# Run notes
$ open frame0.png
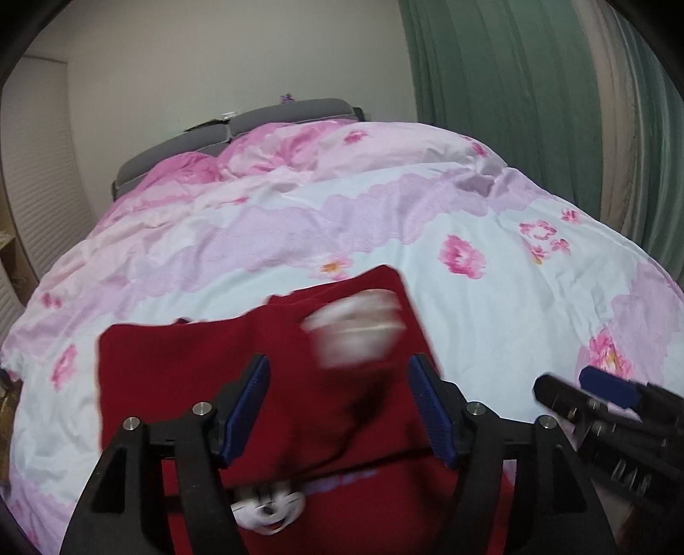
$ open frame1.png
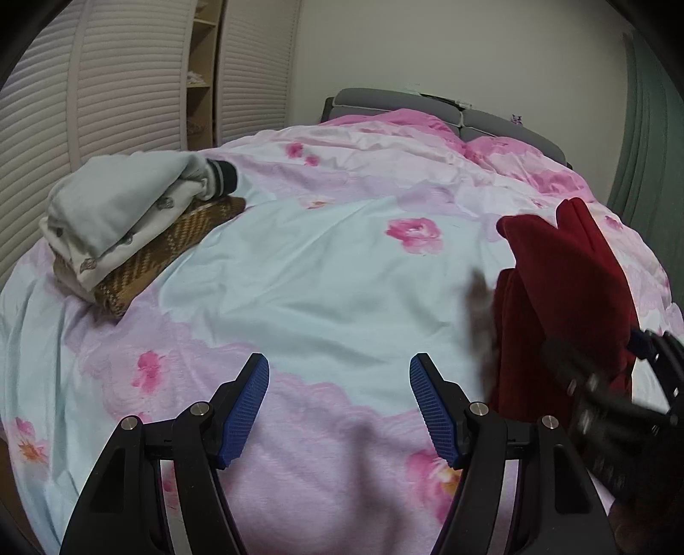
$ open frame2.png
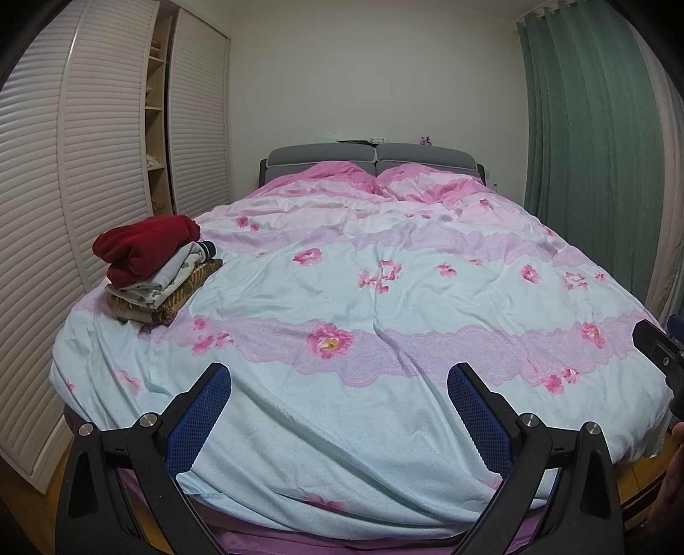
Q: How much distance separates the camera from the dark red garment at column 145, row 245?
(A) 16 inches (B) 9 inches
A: A
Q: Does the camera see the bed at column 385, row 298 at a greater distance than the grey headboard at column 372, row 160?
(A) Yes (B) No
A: B
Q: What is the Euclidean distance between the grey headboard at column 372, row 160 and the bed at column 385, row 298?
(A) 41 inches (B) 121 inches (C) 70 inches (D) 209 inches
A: C
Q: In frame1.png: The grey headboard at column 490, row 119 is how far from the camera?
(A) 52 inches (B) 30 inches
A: A
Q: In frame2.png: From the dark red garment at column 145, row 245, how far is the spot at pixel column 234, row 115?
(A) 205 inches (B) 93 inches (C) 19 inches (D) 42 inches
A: B
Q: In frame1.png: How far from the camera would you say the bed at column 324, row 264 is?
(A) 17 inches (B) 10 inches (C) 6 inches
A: B
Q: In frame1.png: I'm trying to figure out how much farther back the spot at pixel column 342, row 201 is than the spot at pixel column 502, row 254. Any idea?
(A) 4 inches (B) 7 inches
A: A
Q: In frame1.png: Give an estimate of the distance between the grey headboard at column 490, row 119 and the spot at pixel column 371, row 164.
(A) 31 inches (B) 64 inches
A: B
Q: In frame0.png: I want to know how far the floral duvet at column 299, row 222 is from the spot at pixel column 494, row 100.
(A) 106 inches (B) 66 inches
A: B
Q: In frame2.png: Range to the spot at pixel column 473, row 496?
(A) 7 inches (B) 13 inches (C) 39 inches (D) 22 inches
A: A
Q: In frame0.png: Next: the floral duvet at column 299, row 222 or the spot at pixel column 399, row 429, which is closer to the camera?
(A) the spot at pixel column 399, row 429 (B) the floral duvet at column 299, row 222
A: A
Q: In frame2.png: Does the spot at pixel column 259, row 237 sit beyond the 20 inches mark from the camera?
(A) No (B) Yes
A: B
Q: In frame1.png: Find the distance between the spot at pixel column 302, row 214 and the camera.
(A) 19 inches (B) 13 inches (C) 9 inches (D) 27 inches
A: B
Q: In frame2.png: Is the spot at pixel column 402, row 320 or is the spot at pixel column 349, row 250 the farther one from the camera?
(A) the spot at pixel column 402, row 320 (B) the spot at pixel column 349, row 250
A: B
